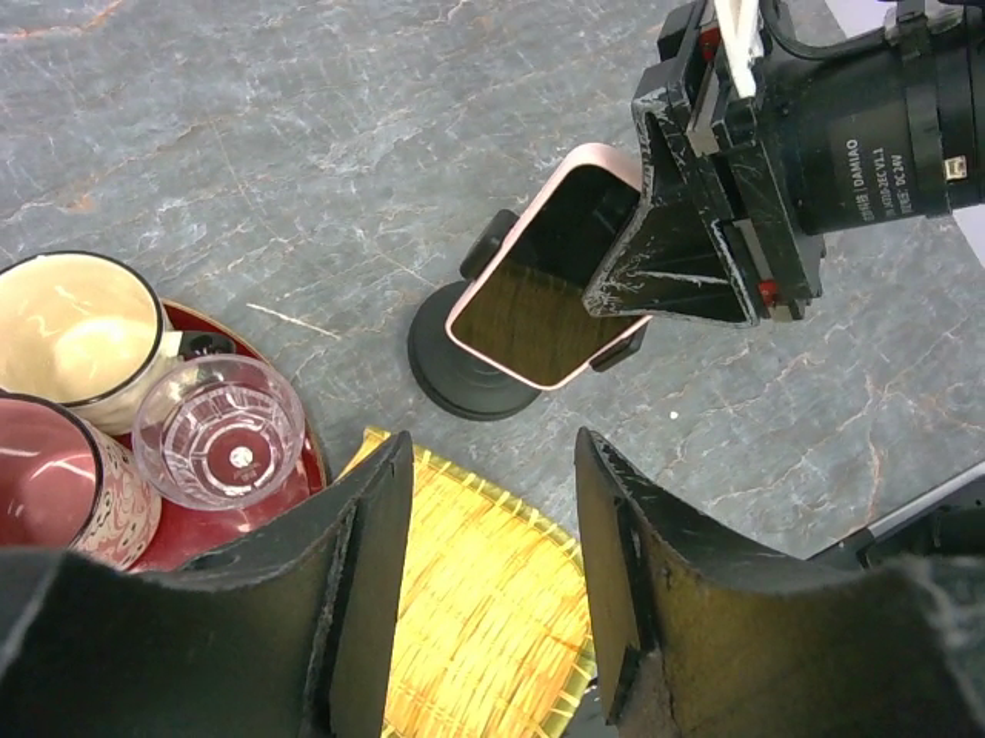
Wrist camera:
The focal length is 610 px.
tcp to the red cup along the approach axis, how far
About 63 mm along the axis.
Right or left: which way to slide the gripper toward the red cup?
I'm going with left.
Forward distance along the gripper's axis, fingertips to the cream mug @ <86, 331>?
Around 183 mm forward.
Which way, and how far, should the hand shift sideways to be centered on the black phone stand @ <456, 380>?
It's 31 mm left.
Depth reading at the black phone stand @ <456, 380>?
It's roughly 446 mm from the lens.
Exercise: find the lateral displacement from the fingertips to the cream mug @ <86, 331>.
263 mm left to line up with the cream mug @ <86, 331>.
